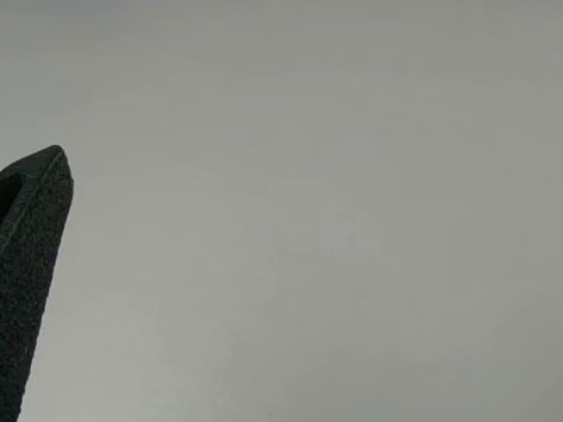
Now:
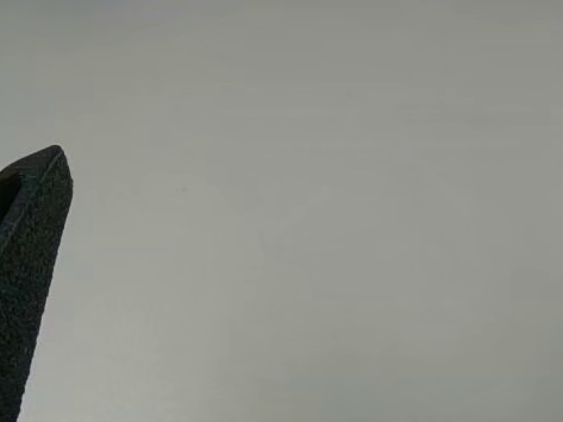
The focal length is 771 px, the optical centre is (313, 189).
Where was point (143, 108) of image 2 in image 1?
[143, 109]
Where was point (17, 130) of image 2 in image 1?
[18, 130]
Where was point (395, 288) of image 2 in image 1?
[394, 286]
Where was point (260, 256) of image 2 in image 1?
[259, 254]
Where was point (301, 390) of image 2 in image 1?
[300, 387]
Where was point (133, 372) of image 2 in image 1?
[134, 369]
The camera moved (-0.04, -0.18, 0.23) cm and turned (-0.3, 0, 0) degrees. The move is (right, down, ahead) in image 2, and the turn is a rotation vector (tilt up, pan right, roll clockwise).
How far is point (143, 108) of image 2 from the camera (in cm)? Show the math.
Same point in image 1: (143, 109)
Lens distortion: small
Corrected for the turn = (143, 109) rotated by (0.3, 0, 0) degrees = (143, 105)
Shift in y = 105 - 108 = -3 px, too small to triangulate
Depth by eye ≈ 37.0 cm
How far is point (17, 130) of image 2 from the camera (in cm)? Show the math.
Same point in image 1: (18, 130)
Lens distortion: small
Corrected for the turn = (18, 130) rotated by (0.3, 0, 0) degrees = (18, 126)
Shift in y = 126 - 130 = -4 px, too small to triangulate
Depth by eye ≈ 35.8 cm
